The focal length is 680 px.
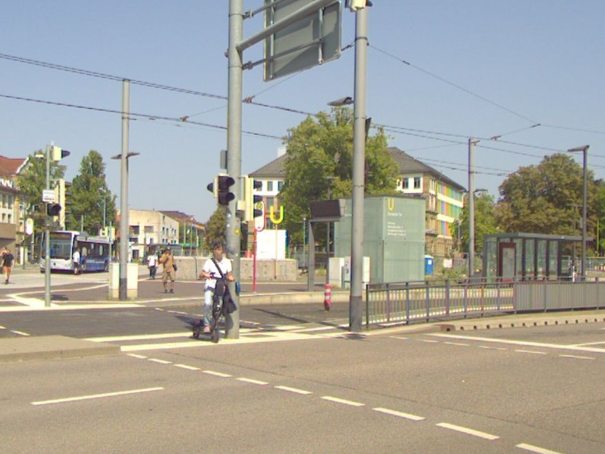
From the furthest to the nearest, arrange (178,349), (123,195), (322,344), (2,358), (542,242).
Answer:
(542,242) > (123,195) > (322,344) > (178,349) > (2,358)

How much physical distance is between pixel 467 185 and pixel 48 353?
29.8 metres

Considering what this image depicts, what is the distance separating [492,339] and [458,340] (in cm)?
76

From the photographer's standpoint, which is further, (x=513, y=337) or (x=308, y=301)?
(x=308, y=301)

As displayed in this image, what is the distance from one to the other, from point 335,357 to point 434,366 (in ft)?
4.52

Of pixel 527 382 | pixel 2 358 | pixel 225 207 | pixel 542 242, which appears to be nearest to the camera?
pixel 527 382

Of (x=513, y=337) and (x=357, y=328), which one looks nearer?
(x=513, y=337)

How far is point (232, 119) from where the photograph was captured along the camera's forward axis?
42.4 feet

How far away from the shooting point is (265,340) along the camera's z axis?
11.6 metres

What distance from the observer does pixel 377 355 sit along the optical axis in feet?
32.5

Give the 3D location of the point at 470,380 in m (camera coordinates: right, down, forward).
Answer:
(1.88, 1.69, 8.28)

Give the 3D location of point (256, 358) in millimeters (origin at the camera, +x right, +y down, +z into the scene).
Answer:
(-622, 1691, 9142)

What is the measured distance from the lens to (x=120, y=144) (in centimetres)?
2275

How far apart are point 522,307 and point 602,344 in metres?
6.80

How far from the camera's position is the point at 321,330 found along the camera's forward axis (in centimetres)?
1371

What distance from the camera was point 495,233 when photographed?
3829 centimetres

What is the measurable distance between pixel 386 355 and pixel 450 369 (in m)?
1.38

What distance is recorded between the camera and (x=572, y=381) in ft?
27.0

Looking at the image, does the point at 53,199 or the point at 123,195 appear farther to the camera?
the point at 123,195

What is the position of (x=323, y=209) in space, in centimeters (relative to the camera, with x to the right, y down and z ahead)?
(74, -67, 2788)

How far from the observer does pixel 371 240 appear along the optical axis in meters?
32.4

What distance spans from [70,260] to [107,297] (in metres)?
27.9

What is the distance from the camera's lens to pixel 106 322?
1454cm
